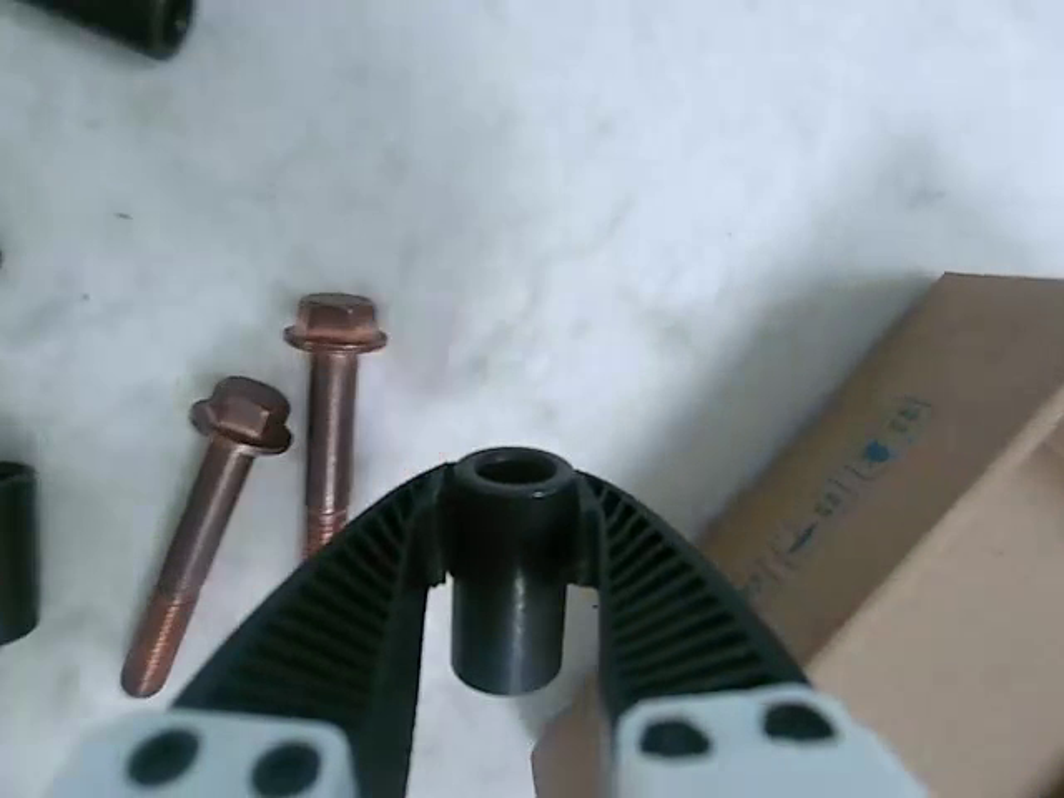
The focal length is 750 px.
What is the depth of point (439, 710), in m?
0.184
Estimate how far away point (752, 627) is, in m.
0.094
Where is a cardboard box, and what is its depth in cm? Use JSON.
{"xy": [931, 501], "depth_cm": 12.8}
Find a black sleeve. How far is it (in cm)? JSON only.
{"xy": [507, 582], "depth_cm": 12.0}
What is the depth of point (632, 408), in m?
0.175
